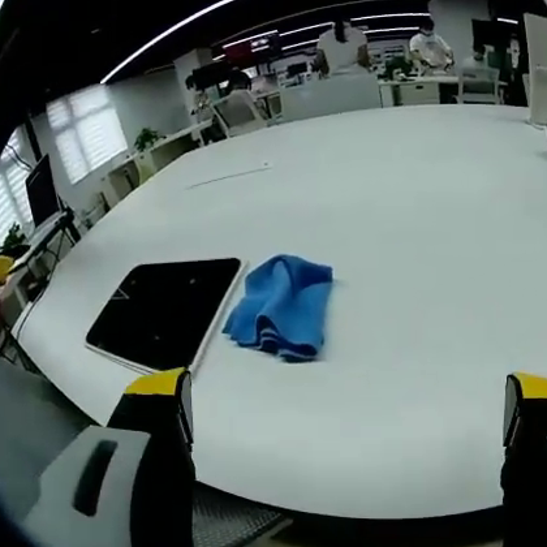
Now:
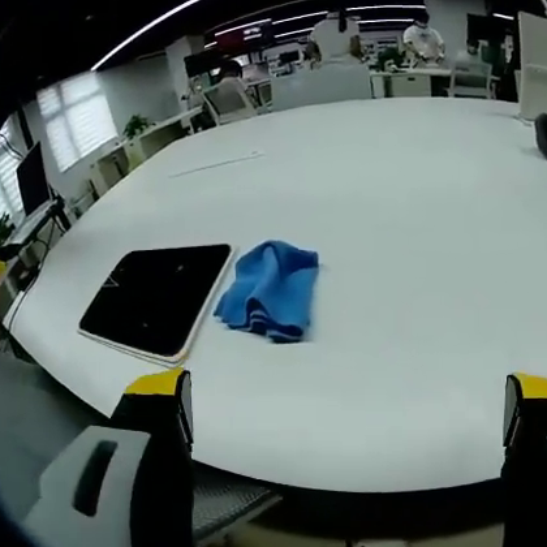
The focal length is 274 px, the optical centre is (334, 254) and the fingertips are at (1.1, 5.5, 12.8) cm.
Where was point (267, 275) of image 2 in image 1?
[278, 291]
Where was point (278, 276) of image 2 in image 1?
[290, 292]
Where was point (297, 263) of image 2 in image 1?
[310, 278]
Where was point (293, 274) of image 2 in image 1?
[306, 289]
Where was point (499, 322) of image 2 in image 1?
[515, 331]
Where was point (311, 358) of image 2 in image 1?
[323, 377]
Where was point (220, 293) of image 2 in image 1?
[230, 309]
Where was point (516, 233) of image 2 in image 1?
[533, 241]
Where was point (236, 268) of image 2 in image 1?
[245, 284]
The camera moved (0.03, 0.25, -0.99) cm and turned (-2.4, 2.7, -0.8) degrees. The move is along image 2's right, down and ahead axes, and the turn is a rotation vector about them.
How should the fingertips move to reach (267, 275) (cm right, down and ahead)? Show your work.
Match in image 1: (278, 291)
Lens distortion: small
Without the rotation = (278, 291) rotated by (2.4, -2.7, 0.8) degrees = (264, 279)
Shift in y = 279 - 275 = 4 px, too small to triangulate
Depth by eye ≈ 23.6 cm
Right of the camera = (x - centre x) * depth / focal length = (267 - 334) * 23.6 / 274 = -5.8 cm
Down from the camera = (y - centre y) * depth / focal length = (275 - 254) * 23.6 / 274 = 1.8 cm
From the fingertips = (right, down, depth) - fingertips = (-5.8, 1.8, 23.6) - (1.1, 5.5, 12.8) = (-6.9, -3.7, 10.8) cm
Is that point where the fingertips would close? no
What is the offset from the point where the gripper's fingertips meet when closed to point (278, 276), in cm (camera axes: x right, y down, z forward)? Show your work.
Match in image 1: (290, 292)
Lens distortion: small
Without the rotation = (290, 292) rotated by (2.4, -2.7, 0.8) degrees = (276, 280)
Shift in y = 280 - 276 = 4 px, too small to triangulate
Depth by eye ≈ 24.5 cm
Right of the camera = (x - centre x) * depth / focal length = (278 - 334) * 24.5 / 274 = -5.0 cm
Down from the camera = (y - centre y) * depth / focal length = (276 - 254) * 24.5 / 274 = 2.0 cm
From the fingertips = (right, down, depth) - fingertips = (-5.0, 2.0, 24.5) - (1.1, 5.5, 12.8) = (-6.1, -3.5, 11.7) cm
Is that point where the fingertips would close? no
